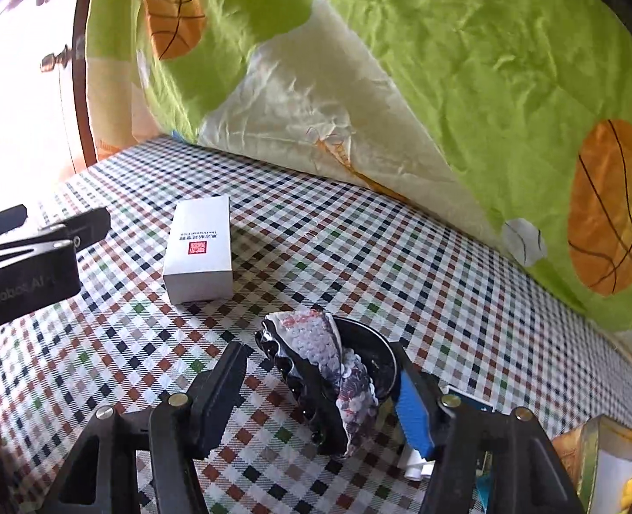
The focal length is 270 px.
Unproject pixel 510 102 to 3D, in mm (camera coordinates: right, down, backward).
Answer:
(144, -119, -134)

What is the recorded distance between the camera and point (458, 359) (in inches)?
5.83

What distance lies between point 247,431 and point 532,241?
271 millimetres

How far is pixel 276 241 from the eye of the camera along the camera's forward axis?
0.200m

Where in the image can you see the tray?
(588, 452)

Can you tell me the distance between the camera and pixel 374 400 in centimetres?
9.0

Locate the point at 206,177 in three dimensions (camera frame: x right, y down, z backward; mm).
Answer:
(-115, -86, -259)

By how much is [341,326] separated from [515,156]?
19.1cm

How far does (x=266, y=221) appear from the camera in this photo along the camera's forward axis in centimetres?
21.7

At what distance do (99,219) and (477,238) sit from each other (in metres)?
0.313

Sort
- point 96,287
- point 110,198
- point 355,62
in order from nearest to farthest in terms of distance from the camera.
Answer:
point 96,287 < point 355,62 < point 110,198

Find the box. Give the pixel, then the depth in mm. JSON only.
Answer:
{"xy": [199, 250], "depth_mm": 145}

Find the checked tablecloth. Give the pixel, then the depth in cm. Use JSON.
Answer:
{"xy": [395, 255], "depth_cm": 21.2}

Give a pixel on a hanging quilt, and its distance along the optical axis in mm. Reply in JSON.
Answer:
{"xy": [439, 86], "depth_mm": 162}

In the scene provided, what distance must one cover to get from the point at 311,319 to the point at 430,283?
0.402ft

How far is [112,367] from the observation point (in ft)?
0.347

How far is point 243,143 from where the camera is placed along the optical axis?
0.886ft

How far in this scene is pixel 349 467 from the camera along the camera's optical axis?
95 millimetres

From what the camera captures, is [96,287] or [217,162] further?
[217,162]

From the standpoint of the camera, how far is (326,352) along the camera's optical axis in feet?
0.340

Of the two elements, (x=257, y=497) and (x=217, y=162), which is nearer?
(x=257, y=497)
